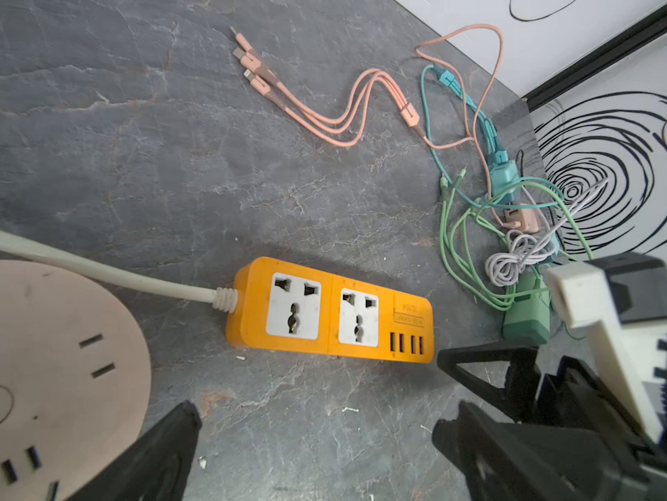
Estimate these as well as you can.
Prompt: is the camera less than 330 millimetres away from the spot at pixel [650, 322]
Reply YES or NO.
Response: YES

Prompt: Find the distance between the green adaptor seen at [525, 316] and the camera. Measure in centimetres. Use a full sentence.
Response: The green adaptor seen at [525, 316] is at a depth of 33.1 centimetres.

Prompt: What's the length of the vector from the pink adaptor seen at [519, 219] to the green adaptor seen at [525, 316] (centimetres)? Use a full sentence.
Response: The direct distance between the pink adaptor seen at [519, 219] and the green adaptor seen at [525, 316] works out to 14.5 centimetres.

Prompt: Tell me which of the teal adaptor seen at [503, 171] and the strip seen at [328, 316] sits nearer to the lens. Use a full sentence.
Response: In this photo, of the teal adaptor seen at [503, 171] and the strip seen at [328, 316], the one closer to the camera is the strip.

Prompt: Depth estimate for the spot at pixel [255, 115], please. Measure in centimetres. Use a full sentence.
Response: Seen from the camera, the spot at pixel [255, 115] lies at a depth of 21.9 centimetres.

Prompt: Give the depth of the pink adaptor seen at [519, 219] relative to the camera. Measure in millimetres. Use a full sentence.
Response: The distance from the camera to the pink adaptor seen at [519, 219] is 410 millimetres.

